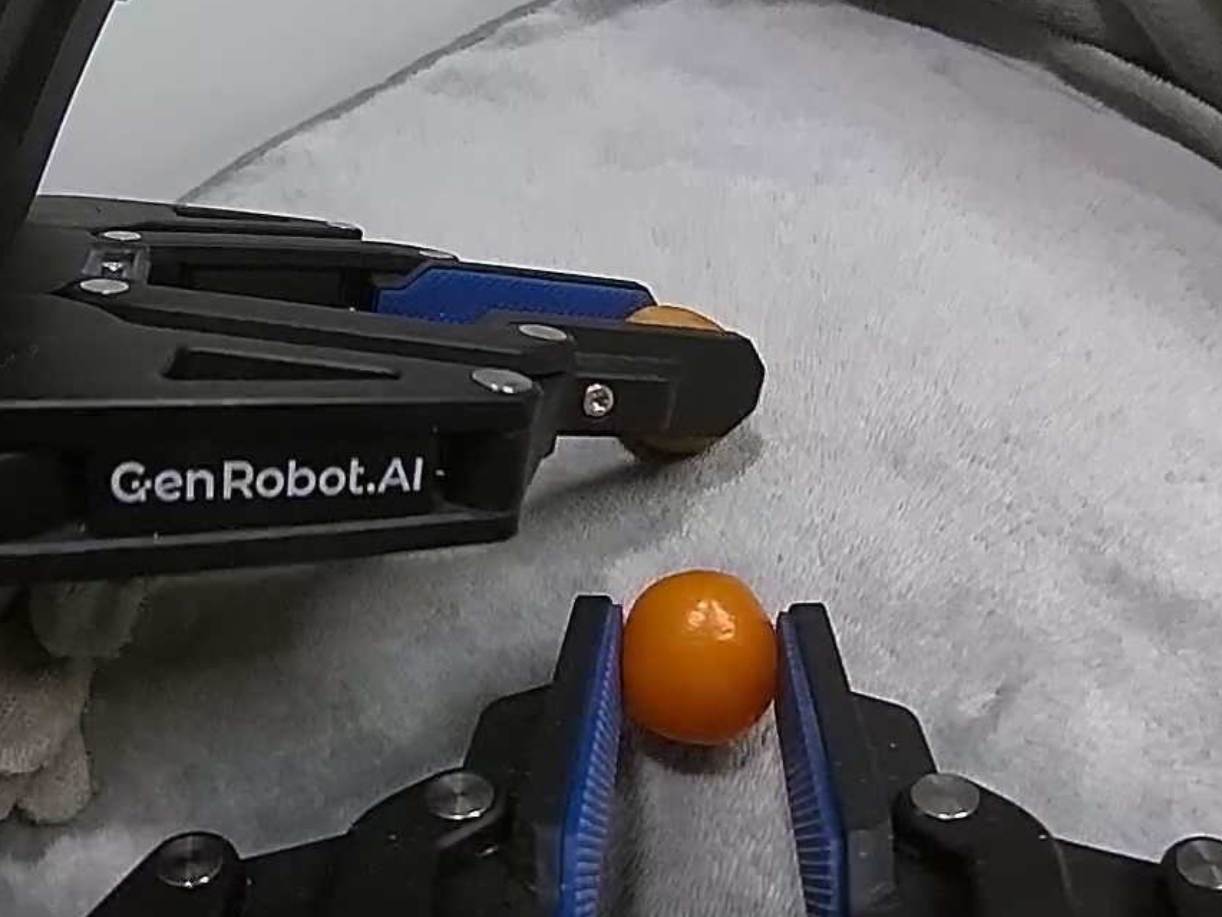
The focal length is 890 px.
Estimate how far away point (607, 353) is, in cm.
13.6
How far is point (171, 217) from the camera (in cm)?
14.1
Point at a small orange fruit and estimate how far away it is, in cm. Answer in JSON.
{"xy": [700, 640], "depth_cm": 11.8}
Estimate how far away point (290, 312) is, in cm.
10.0
